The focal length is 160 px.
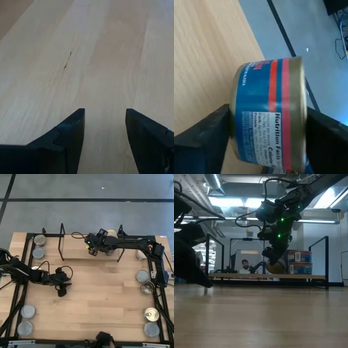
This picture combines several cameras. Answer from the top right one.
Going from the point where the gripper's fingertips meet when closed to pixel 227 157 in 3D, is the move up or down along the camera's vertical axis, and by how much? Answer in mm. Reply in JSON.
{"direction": "down", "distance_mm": 46}

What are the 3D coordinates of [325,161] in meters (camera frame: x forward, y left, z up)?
(0.075, -0.029, -0.034)

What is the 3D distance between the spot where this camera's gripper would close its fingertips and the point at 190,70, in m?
0.073

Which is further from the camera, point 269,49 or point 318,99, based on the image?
point 318,99

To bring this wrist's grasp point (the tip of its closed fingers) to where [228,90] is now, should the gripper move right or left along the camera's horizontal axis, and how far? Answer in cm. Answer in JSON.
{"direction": "left", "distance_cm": 3.2}

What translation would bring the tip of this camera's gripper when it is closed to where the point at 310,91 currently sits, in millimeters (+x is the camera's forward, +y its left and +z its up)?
(1508, -493, -32)

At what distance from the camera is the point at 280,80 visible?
0.293 ft

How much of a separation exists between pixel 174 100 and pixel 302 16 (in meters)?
1.873

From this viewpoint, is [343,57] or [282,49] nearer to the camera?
[282,49]

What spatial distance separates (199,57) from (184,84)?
0.029 metres

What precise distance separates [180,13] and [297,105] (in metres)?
0.127

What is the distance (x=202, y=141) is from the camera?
0.059 m

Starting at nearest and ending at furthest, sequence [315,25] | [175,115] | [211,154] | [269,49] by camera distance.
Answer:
[211,154]
[175,115]
[269,49]
[315,25]

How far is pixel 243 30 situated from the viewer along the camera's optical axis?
176 millimetres

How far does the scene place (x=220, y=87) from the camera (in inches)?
5.81

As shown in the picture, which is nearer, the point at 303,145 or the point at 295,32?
the point at 303,145

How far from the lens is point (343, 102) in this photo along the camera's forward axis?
1.982 metres

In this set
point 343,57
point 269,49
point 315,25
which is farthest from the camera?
point 343,57

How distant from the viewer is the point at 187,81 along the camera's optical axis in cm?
12.9

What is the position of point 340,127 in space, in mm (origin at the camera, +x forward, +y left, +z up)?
(73, -35, -18)

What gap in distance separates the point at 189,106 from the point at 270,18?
144.9 centimetres

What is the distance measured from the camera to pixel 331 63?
6.441ft

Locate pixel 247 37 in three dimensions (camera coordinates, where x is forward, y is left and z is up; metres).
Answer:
(0.178, 0.016, 0.056)

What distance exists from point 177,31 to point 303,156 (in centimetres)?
13.5

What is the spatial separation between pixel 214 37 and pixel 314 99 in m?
1.606

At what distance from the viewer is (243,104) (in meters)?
0.090

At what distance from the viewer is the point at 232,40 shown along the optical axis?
16.4 cm
